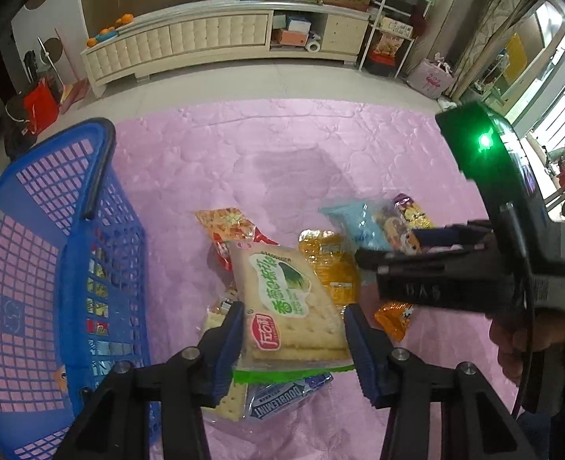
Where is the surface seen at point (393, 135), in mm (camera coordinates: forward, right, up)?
(326, 170, 149)

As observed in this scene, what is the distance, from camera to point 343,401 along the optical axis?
0.167m

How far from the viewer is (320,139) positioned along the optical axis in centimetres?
29.9

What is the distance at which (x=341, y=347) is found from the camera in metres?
0.113

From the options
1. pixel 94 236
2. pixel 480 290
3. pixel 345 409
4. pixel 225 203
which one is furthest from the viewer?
pixel 225 203

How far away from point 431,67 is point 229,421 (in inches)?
71.71

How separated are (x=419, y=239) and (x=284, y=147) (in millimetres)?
187

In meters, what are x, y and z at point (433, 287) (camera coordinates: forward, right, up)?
(0.099, 0.073, -0.027)

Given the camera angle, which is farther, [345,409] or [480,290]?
[345,409]

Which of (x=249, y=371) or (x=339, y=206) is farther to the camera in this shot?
(x=339, y=206)

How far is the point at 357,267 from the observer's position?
21.2 cm

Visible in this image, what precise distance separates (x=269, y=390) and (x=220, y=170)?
0.739ft

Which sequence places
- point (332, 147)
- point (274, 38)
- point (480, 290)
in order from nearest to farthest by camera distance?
1. point (480, 290)
2. point (332, 147)
3. point (274, 38)

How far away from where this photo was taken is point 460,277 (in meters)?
0.086

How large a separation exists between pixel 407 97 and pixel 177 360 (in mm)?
1666

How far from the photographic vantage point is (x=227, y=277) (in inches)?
8.27

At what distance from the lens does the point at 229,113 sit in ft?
1.013

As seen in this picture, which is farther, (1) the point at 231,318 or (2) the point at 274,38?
(2) the point at 274,38

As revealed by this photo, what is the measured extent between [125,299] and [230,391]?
0.104m

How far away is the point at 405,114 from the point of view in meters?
0.359

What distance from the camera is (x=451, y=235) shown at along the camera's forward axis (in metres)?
0.169

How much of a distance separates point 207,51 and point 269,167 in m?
1.273

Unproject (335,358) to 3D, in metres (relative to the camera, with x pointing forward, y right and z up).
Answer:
(0.110, 0.027, -0.066)
